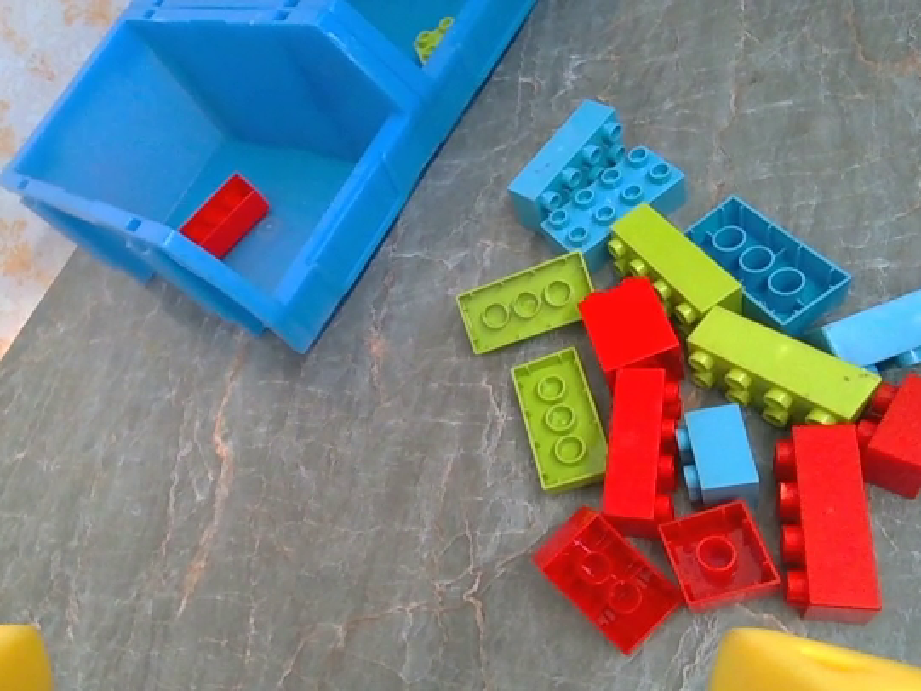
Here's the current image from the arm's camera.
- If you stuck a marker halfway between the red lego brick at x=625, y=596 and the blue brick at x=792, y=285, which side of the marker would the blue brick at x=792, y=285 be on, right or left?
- right
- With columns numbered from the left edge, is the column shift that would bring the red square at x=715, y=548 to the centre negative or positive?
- negative
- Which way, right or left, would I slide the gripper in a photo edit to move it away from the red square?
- left
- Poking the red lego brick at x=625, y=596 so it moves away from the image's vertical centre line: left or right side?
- left
